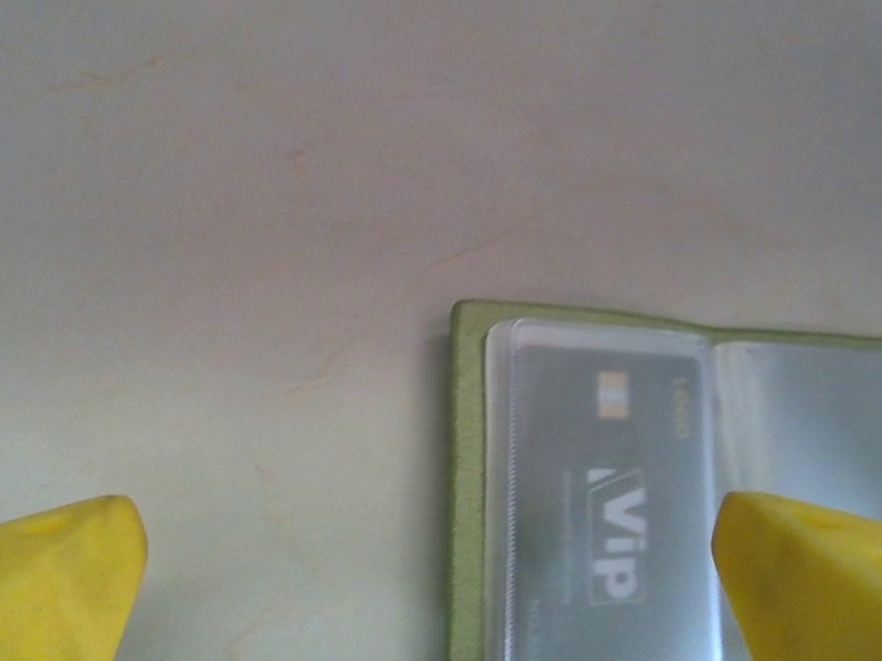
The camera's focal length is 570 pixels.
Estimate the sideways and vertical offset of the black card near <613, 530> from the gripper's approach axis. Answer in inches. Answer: To center the black card near <613, 530> on the tool axis, the gripper moves 1.8 in to the right and 1.4 in down.
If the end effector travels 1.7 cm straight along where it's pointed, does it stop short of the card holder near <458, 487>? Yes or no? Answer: Yes.
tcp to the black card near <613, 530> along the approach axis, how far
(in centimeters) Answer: 3.2 cm.
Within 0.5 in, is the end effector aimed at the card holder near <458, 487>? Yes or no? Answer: No.
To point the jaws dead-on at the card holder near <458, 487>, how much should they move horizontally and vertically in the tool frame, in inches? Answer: Move 0.3 in to the right and 0.9 in down.
